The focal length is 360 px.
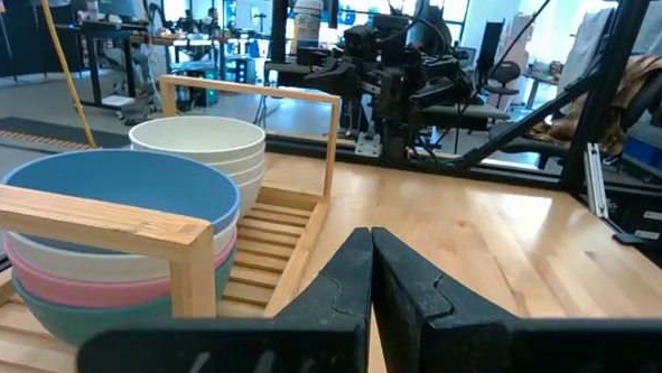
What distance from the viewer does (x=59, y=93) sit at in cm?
439.4

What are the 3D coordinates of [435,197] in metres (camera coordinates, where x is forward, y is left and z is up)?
(0.629, -0.182, -0.020)

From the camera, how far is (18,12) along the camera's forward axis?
4418 mm

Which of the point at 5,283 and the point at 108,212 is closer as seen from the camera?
the point at 108,212

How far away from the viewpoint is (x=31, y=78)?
472.9cm

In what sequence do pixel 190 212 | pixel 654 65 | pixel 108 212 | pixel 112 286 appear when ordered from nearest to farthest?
pixel 108 212 < pixel 112 286 < pixel 190 212 < pixel 654 65

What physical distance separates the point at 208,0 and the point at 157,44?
0.978m

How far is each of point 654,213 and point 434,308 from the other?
0.926 metres

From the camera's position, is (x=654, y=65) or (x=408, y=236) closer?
(x=408, y=236)

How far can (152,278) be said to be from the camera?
213 mm

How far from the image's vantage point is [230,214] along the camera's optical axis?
0.260 metres

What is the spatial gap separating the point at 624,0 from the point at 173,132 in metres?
0.764

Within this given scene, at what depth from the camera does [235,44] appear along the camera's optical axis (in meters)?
4.982

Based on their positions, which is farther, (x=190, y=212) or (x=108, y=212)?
(x=190, y=212)

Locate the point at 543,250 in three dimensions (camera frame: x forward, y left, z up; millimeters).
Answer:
(496, -297, -89)

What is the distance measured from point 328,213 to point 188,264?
410 mm

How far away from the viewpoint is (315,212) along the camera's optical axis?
49.7 centimetres

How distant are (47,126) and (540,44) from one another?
5.030 metres

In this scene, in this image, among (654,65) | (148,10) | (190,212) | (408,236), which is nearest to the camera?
(190,212)

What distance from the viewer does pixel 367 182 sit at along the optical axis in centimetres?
66.7

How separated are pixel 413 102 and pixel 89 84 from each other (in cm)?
495.0

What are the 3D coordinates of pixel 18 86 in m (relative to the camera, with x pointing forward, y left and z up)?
(4.463, 3.810, 1.216)

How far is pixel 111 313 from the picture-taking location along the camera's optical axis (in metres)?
0.208
